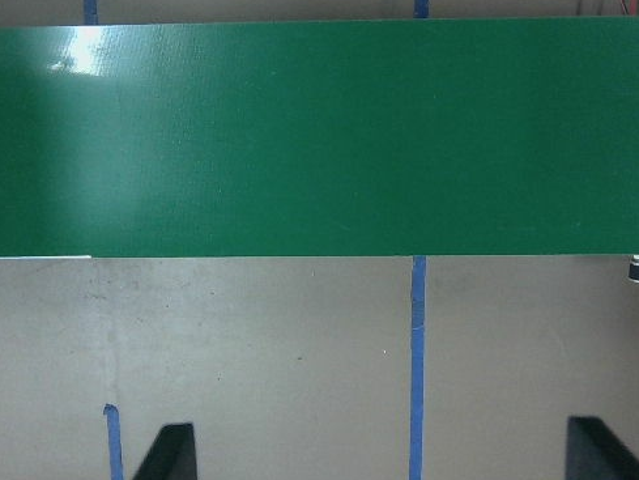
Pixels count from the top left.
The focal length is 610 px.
### Does the spot at pixel (34, 284) lie farther from the camera than the spot at pixel (132, 102)? Write 1 for yes and 0 for no.
1

### Is the spot at pixel (28, 399) farther from the camera than the spot at pixel (292, 118), or is it the other way around?
The spot at pixel (28, 399) sits farther back.

### Is the spot at pixel (328, 362) less than 670 millimeters out from the lens? Write 1 for yes and 0 for no.
1

### does the spot at pixel (292, 378) exceed 300 millimeters in distance from the camera
Write 1 for yes and 0 for no.
1

### Is the spot at pixel (5, 126) more than 240 millimeters from where the picture was taken? Write 1 for yes and 0 for no.
1

### If you measured straight from the spot at pixel (292, 378) to the spot at pixel (132, 102) with a ruler, what would you get?
They're about 245 millimeters apart.

